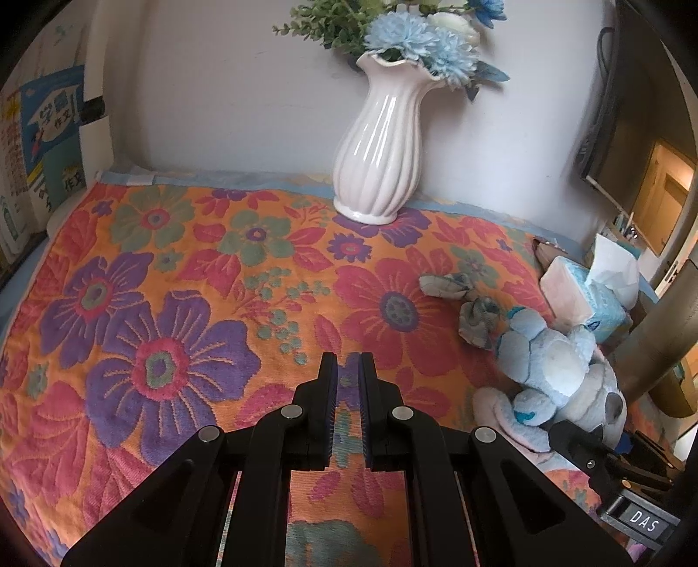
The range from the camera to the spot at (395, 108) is 0.20 metres.
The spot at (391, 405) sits 0.08 metres from the camera.
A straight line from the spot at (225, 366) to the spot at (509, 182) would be 0.50 metres long.
